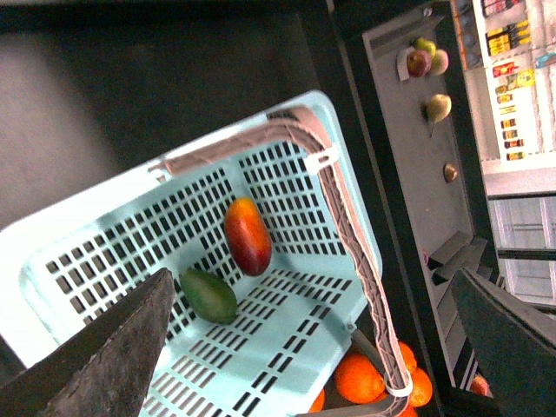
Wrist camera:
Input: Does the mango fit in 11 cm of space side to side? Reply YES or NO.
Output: YES
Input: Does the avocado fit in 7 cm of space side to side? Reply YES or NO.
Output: YES
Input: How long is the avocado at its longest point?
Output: 9.4 cm
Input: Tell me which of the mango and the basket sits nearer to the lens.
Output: The basket
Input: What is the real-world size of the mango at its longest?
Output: 11.4 cm
